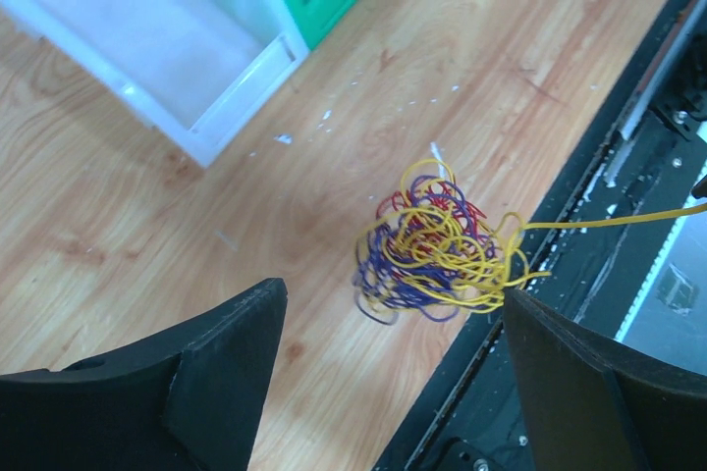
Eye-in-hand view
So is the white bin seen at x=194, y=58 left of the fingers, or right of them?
left
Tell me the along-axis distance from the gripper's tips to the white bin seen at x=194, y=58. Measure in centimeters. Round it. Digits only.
23
